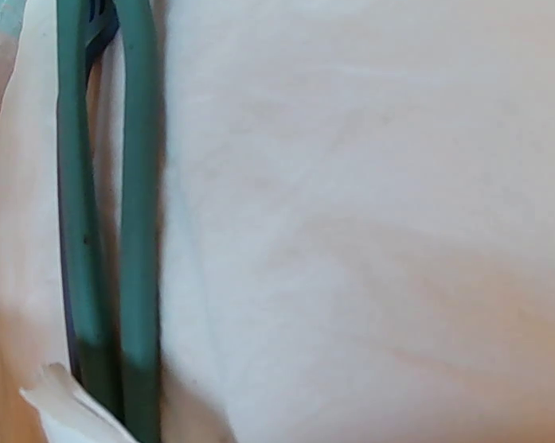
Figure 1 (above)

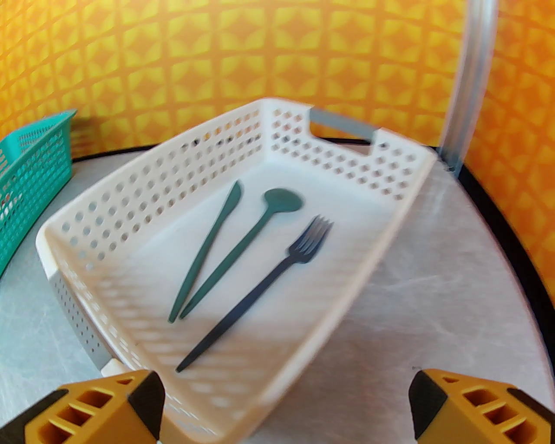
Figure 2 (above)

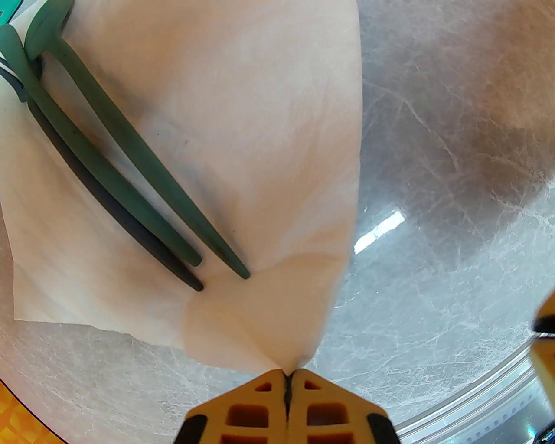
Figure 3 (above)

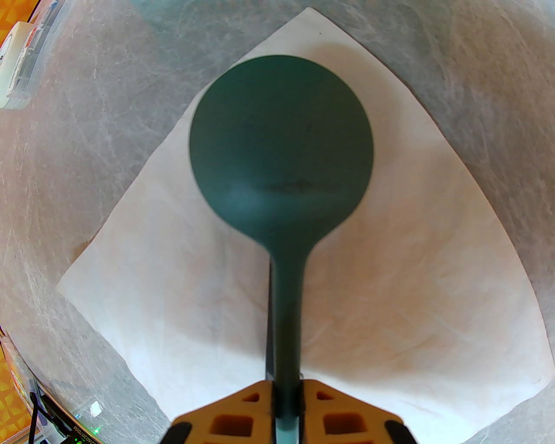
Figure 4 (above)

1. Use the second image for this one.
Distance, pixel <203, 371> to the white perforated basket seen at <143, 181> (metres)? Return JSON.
{"value_m": 0.165}
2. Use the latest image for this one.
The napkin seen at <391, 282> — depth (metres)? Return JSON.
{"value_m": 0.097}
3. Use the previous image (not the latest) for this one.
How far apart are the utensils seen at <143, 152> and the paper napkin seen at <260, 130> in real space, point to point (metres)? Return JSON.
{"value_m": 0.044}
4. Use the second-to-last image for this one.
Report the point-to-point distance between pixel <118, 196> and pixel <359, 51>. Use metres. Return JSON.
{"value_m": 0.104}
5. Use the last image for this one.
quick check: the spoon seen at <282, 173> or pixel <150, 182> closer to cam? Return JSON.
{"value": "spoon seen at <282, 173>"}
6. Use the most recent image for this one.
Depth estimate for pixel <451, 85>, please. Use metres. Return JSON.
{"value_m": 0.081}
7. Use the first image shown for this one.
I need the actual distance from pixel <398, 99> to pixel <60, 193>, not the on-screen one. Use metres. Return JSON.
{"value_m": 0.080}
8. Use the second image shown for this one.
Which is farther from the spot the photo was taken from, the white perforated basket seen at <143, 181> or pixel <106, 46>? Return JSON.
{"value": "pixel <106, 46>"}
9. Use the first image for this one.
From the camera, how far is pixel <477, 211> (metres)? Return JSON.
{"value_m": 0.066}
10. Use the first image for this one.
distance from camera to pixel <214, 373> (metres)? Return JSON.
{"value_m": 0.091}
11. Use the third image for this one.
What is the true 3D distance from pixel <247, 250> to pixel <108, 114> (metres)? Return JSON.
{"value_m": 0.077}
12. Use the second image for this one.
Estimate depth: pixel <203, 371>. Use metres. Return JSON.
{"value_m": 0.181}
